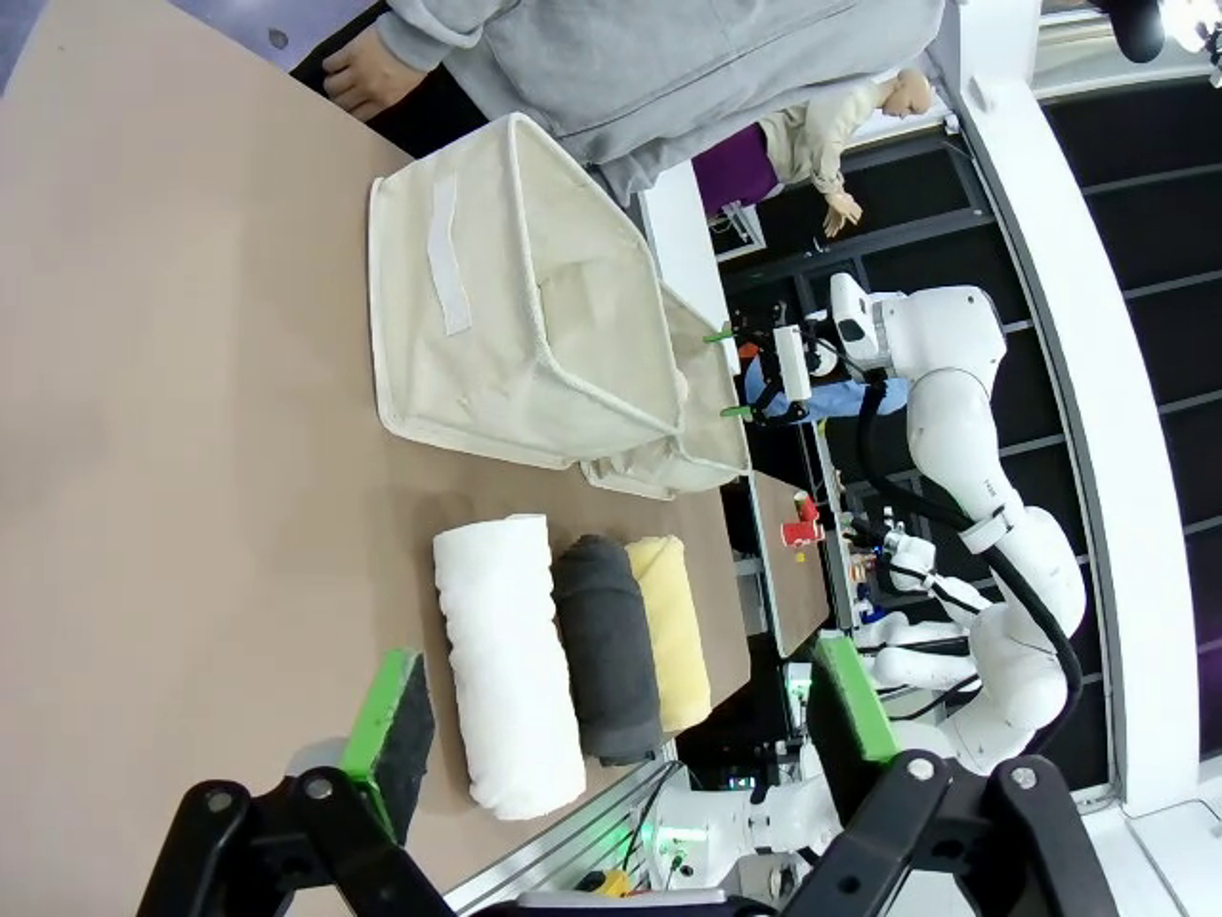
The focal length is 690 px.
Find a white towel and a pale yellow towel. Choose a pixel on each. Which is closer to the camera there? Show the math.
White towel: pixel (508, 658), depth ≈ 44.4 cm
Pale yellow towel: pixel (671, 625), depth ≈ 72.6 cm
Compare the depths: 44.4 < 72.6
Answer: white towel
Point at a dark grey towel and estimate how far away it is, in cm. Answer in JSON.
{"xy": [606, 642], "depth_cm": 58.9}
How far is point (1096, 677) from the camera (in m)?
3.452
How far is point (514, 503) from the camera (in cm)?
60.8
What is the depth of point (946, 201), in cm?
406.2
